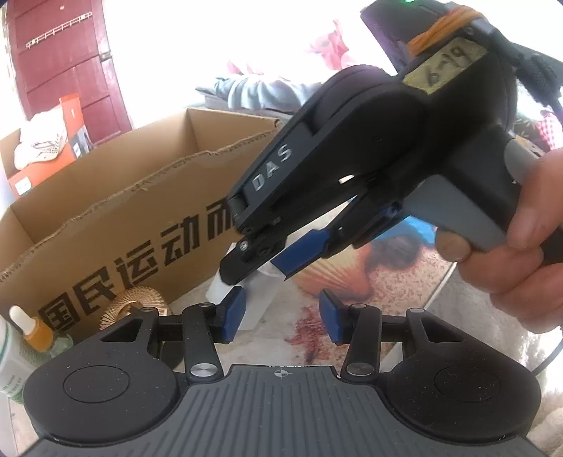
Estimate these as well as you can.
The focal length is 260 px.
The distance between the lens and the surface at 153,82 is 1.521 m.
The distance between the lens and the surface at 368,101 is 0.066 m.
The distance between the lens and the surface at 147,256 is 0.174 m.
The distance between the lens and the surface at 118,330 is 0.075 m.
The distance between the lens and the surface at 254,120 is 0.223 m.
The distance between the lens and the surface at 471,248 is 0.091 m.
